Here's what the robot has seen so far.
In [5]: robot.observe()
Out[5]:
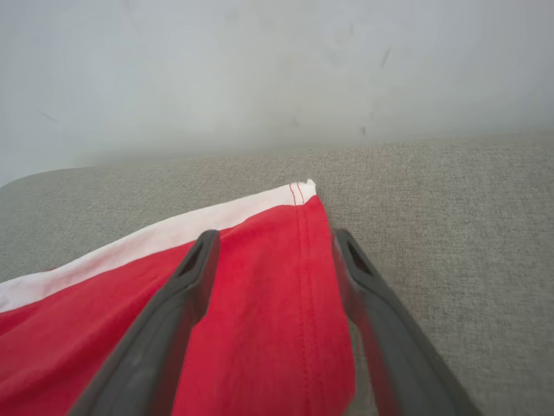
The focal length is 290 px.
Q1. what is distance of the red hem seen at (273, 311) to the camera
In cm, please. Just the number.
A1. 12.0

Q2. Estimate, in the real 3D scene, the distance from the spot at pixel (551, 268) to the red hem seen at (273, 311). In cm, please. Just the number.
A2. 10.4

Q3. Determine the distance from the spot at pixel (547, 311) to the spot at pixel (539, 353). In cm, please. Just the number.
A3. 1.5

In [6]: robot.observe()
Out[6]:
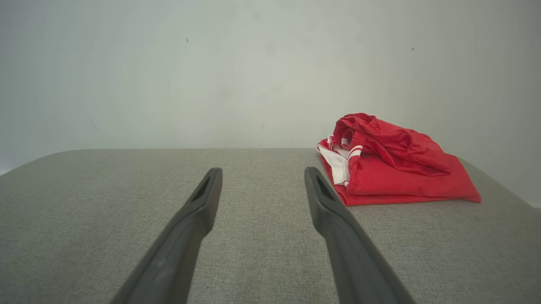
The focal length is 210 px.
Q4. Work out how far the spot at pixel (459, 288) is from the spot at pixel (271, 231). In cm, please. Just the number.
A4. 16.3

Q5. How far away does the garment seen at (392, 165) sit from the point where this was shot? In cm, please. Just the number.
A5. 25.8

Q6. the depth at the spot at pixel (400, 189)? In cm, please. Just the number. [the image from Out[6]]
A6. 24.1

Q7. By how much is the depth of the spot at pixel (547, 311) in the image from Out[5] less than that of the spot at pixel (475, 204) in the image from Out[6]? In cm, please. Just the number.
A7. 16.7

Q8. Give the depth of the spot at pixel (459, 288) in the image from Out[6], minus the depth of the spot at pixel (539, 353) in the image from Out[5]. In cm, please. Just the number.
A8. 8.2

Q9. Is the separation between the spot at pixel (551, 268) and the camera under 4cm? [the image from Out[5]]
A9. nope

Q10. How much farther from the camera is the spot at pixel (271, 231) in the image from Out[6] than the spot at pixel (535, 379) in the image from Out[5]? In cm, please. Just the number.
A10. 12.7

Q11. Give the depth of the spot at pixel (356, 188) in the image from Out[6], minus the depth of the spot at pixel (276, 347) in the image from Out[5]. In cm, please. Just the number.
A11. 13.0

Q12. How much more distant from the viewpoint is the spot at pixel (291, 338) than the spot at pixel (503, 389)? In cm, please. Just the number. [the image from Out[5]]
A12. 3.2

